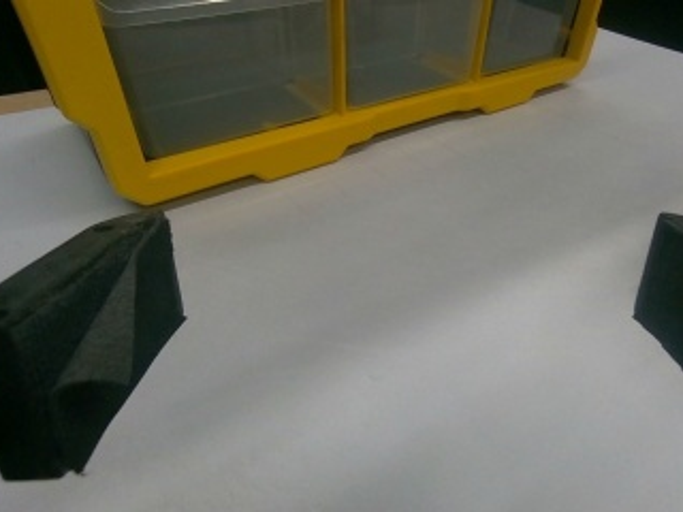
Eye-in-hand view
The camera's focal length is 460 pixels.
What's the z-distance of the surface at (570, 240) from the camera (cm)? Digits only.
24.0

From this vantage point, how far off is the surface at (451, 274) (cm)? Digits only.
22.0

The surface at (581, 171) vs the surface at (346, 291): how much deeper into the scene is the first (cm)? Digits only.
8.5

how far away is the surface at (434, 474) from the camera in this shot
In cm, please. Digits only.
14.6

